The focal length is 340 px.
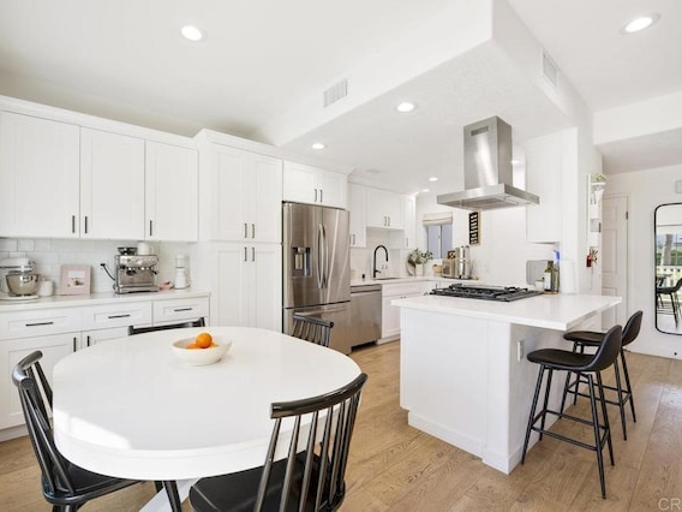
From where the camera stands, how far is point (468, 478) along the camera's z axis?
1913mm

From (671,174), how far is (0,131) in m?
6.70

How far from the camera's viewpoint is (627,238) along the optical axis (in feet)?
15.0

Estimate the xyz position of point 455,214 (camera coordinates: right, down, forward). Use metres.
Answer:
(1.97, -0.72, 5.97)

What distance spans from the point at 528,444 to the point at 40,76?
450 cm

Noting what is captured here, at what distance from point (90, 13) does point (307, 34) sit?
130cm

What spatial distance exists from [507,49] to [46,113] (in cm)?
322

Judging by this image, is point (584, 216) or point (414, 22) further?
point (584, 216)

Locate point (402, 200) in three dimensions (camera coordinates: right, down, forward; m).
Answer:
(1.01, -0.92, 5.68)

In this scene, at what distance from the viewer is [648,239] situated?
4435mm

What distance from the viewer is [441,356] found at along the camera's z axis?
233 centimetres

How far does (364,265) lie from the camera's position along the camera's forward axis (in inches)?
215

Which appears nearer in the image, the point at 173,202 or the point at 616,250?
the point at 173,202

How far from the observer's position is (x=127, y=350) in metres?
1.59

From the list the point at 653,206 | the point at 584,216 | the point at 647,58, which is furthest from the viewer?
the point at 653,206

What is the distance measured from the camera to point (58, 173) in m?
2.58

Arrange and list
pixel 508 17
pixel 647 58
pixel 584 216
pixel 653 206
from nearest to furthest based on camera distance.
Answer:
pixel 508 17, pixel 647 58, pixel 584 216, pixel 653 206

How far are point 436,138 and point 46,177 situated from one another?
3.32 m

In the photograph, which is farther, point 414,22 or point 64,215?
point 64,215

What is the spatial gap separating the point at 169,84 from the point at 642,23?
132 inches

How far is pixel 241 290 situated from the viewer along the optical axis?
3.36 metres

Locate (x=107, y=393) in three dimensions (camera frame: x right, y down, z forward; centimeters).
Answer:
(-77, 45, 110)

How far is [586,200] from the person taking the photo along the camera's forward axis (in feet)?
10.6
